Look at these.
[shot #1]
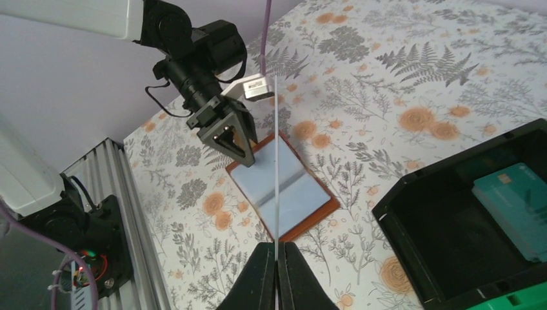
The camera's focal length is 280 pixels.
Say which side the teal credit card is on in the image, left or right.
Right.

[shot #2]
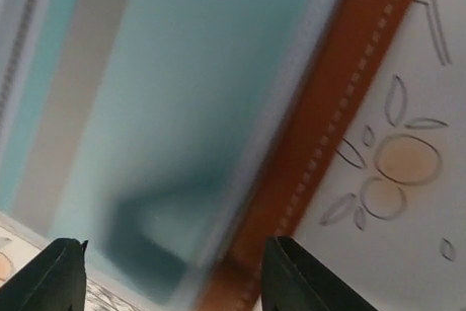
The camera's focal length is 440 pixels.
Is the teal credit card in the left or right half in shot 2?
Left.

